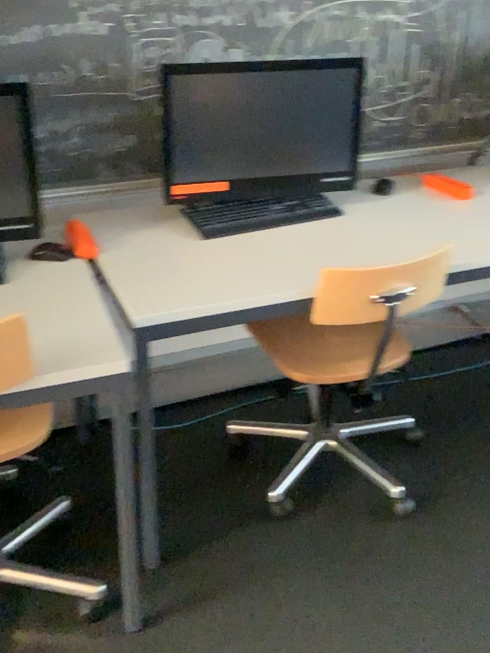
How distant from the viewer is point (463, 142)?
2.87 m

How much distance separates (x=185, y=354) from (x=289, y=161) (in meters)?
0.94

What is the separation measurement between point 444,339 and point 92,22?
1800 millimetres

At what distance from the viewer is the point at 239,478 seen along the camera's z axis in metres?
2.49

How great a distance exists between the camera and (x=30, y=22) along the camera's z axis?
7.15ft

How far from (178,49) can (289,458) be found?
1.28 m

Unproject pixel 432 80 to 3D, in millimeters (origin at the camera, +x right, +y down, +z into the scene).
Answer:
(639, -836, 2719)

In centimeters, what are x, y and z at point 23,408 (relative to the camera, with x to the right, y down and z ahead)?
(-46, 17, 175)

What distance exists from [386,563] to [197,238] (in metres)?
0.98

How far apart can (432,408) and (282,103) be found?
118 cm

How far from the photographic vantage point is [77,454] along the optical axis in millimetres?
2580

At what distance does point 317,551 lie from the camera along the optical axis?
7.28 feet

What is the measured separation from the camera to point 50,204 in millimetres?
2381

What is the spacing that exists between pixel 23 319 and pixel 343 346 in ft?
2.87

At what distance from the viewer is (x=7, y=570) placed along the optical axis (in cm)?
212

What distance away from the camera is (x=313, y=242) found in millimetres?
2215

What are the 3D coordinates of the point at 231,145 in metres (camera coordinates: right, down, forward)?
(-0.04, -0.51, 2.27)

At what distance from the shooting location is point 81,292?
6.28 feet
